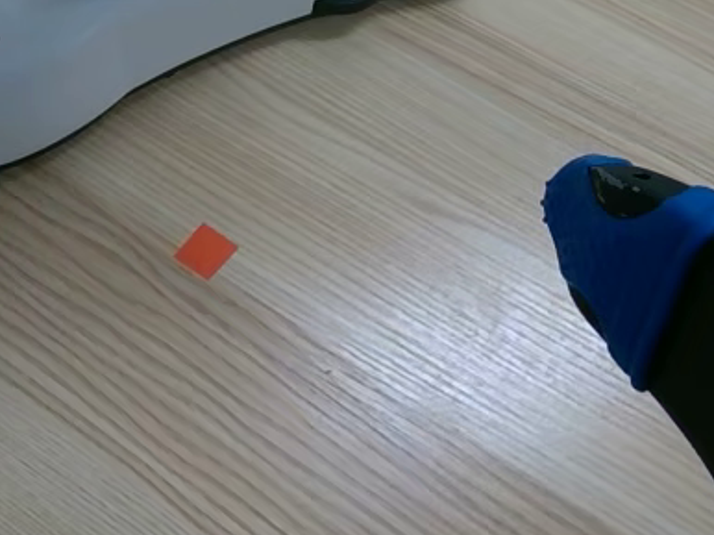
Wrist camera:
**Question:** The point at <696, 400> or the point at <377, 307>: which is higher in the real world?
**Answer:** the point at <696, 400>

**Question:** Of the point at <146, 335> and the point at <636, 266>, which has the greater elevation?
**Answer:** the point at <636, 266>

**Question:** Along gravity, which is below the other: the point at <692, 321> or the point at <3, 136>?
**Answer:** the point at <3, 136>

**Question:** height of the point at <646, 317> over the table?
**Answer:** about 19.7 cm

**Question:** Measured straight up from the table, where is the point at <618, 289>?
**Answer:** about 19.4 cm

